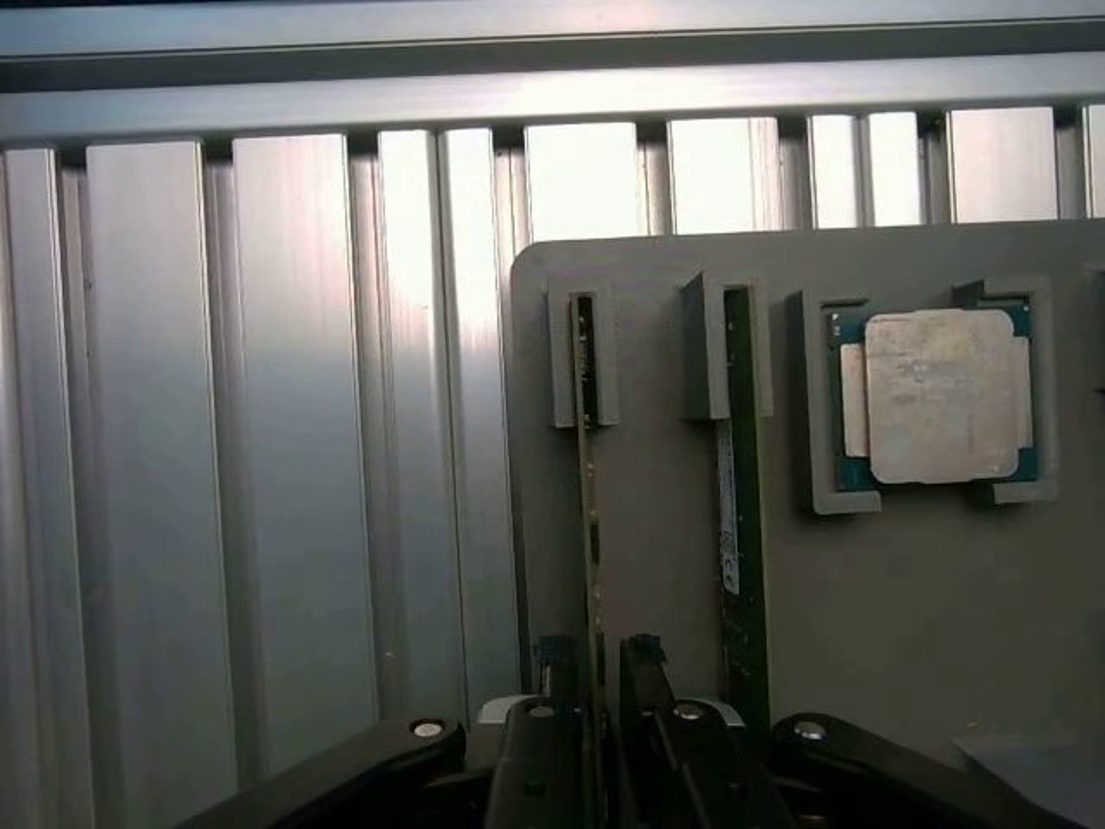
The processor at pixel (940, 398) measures 5.0 cm across.
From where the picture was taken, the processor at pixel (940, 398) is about 16.9 cm away.
